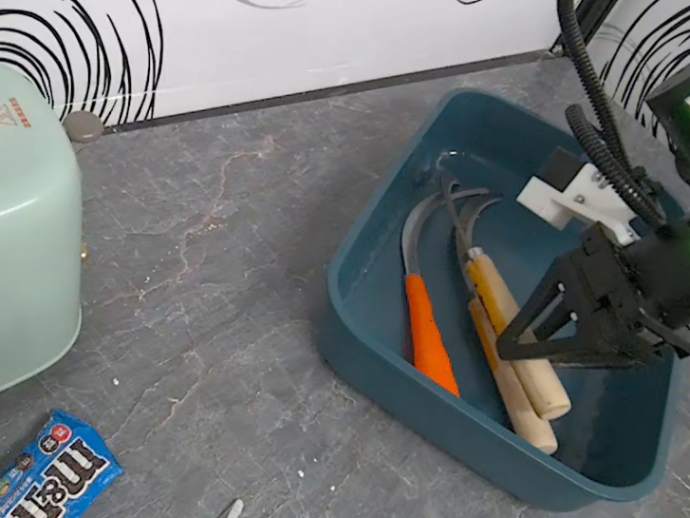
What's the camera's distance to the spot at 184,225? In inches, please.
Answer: Close to 21.0in.
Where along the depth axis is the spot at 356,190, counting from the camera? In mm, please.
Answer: Depth: 635mm.
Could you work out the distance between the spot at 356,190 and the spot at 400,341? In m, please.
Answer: The distance is about 0.165m.
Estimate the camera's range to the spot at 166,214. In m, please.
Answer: It's 0.534m away.
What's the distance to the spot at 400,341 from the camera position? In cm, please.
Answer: That's 53.2cm.
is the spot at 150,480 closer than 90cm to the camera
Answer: Yes
